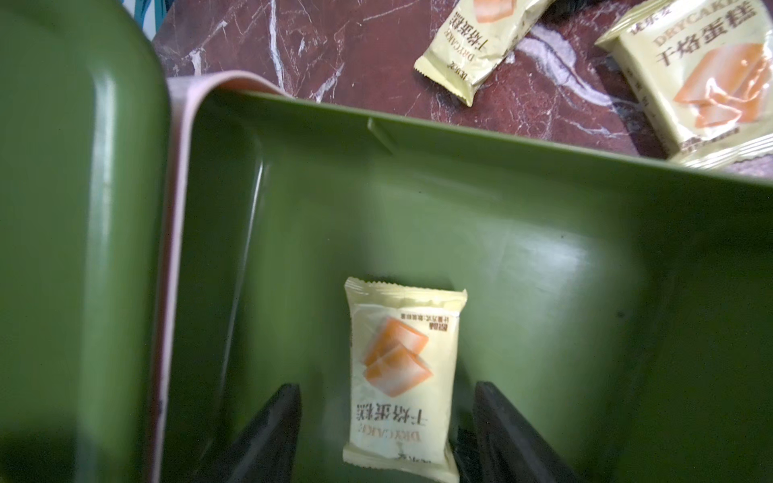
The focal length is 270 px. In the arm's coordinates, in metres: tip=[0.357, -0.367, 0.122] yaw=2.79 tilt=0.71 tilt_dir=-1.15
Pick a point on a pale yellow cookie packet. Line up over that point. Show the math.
Pale yellow cookie packet: at (404, 319)
Where the gripper would land: (411, 369)
Offset right in the picture ≈ -0.002 m
Offset up in the picture ≈ 0.020 m
Picture right, in the arm's axes = (cos(yaw), sin(yaw)) = (cos(2.79), sin(2.79)) = (-0.939, 0.344)
Picture up, in the arm's axes = (-sin(yaw), cos(yaw)) = (-0.344, -0.939)
Move = offset right × picture right + offset up × picture up = -0.002 × (-0.939, 0.344) + 0.020 × (-0.344, -0.939) = (-0.005, -0.019) m
Target = tip + move = (0.357, -0.367) + (-0.005, -0.019) = (0.352, -0.386) m
Distance to move = √((-0.005)² + (-0.019)²) = 0.01965 m
Already lined up (within 0.02 m)? 0.01965 < 0.02, so yes
